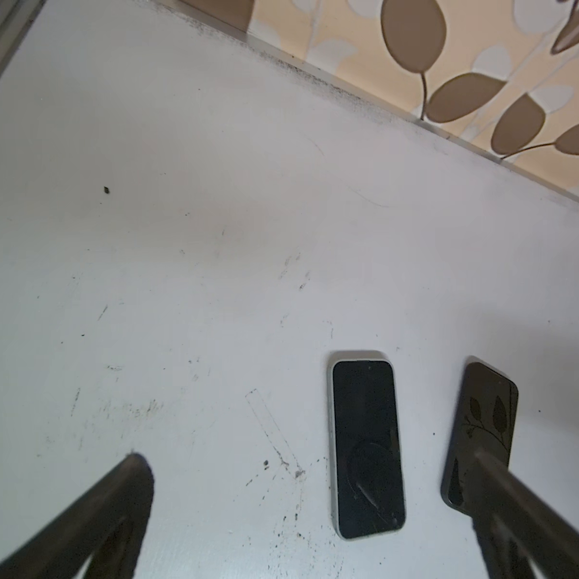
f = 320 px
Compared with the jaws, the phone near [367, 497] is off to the right.
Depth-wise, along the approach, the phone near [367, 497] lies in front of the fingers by 5.0 inches.
